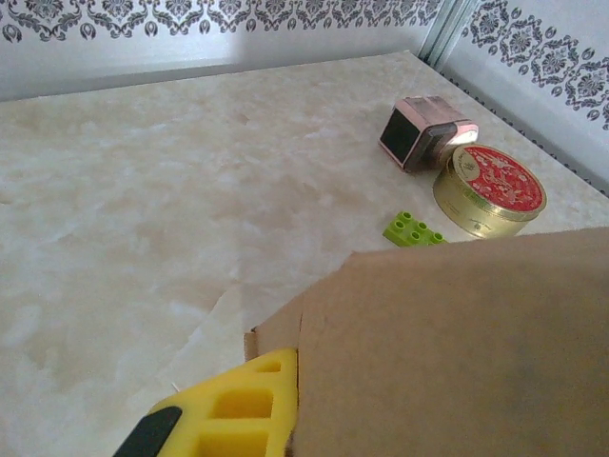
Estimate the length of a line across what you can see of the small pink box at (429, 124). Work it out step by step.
Real span ≈ 8.0 cm
Opposite edges: (390, 155), (453, 107)
Span in pixels = √((453 − 390)² + (155 − 107)²) = 79 px
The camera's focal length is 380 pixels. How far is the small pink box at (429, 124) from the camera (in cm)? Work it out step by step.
Depth = focal length × real span ÷ span in pixels = 380 × 8.0 ÷ 79 = 38.5 cm
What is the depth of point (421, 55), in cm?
66.0
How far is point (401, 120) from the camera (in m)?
0.38
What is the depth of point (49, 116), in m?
0.32
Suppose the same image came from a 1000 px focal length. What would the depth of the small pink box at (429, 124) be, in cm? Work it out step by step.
Depth = focal length × real span ÷ span in pixels = 1000 × 8.0 ÷ 79 = 101.3 cm
